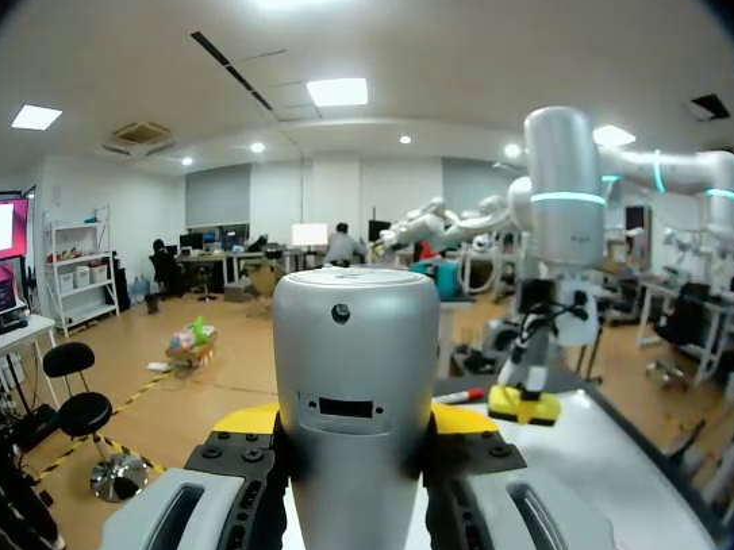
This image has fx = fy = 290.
### What distance is pixel x=376, y=65 from the camera at? Measure in feet. No need to be exact. Use a full sentence.
The estimated depth of pixel x=376, y=65 from the camera is 7 ft.

### Please report the distance between the lens and pixel x=552, y=453. Measure in feet. No need to be exact. Use a full sentence.
The camera sees pixel x=552, y=453 at a depth of 1 ft.

### Estimate the distance between the camera and pixel x=300, y=237. Measure in feet. No need to be exact. Use a full sentence.
The scene depth at pixel x=300, y=237 is 15 ft.

### distance from the silver probe at x=354, y=408 to pixel x=376, y=65? Measure in feet. No need to be exact. Use a full sentence.
The straight-line distance between the silver probe at x=354, y=408 and pixel x=376, y=65 is 9 ft.

### If you stretched a string from pixel x=271, y=76 straight to pixel x=300, y=237, how long would it be? Measure in feet. No need to be exact. Use a full sentence.
The estimated distance from pixel x=300, y=237 to pixel x=271, y=76 is 9 ft.

### Tell me if pixel x=181, y=329 is farther away than the silver probe at x=354, y=408.
yes

### depth from camera for pixel x=200, y=323
Measure in feet. No need to be exact. Use a full sentence.
Seen from the camera, pixel x=200, y=323 lies at a depth of 7 ft.

### How far is pixel x=175, y=154 located from pixel x=552, y=453? Measure in feet. No need to be exact. Use a full sentence.
A string stretched from pixel x=175, y=154 to pixel x=552, y=453 would measure 17 ft.

